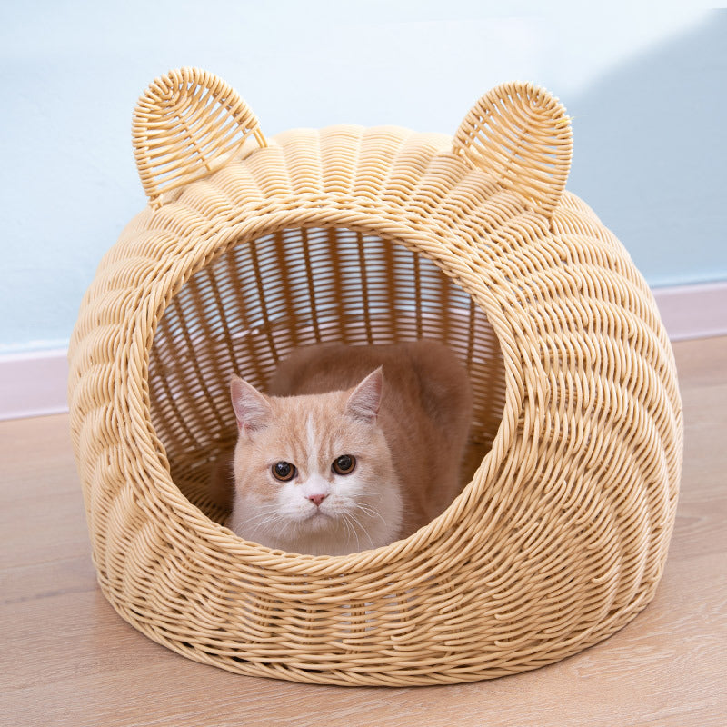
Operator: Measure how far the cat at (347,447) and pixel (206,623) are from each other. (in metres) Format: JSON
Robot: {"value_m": 0.160}
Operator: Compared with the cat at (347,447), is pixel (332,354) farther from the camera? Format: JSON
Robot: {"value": true}
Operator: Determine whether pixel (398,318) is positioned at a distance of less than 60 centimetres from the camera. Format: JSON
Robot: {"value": false}
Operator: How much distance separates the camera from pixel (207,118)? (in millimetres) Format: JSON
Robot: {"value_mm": 962}
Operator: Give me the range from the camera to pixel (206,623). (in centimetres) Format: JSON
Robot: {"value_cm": 88.2}
